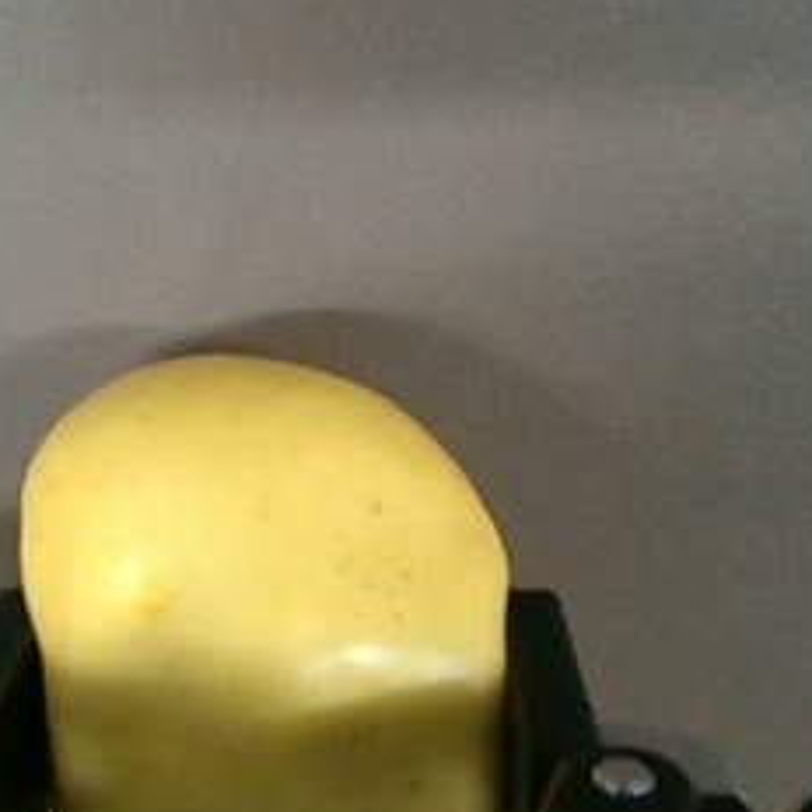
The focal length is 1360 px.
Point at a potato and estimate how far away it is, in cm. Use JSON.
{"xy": [257, 656], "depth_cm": 12.9}
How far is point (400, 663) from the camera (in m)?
0.132
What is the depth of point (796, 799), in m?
0.178
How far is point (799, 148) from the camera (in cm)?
16.0
